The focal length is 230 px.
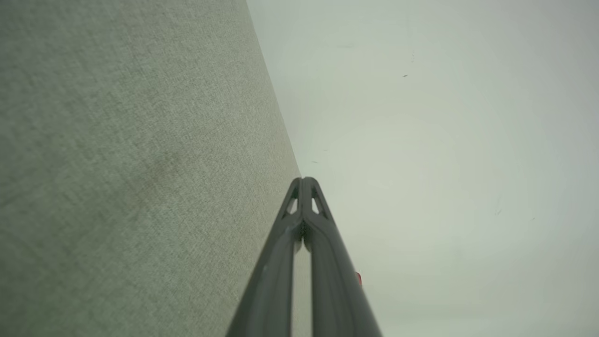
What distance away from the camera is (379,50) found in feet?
1.33

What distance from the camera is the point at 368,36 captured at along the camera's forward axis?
0.40 metres

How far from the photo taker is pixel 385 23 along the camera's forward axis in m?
0.39
